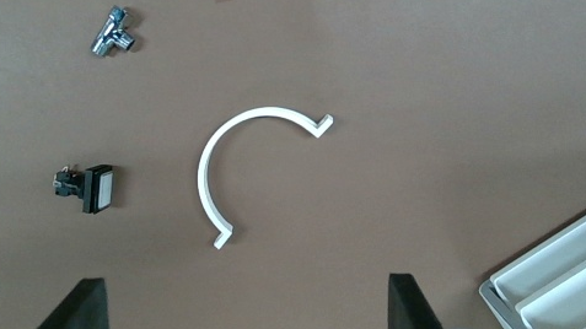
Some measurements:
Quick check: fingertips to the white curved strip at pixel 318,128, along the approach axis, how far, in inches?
14.5 inches
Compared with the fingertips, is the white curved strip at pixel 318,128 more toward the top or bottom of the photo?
top
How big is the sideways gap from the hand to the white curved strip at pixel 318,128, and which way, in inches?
2.1 inches right
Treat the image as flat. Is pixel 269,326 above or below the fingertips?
below
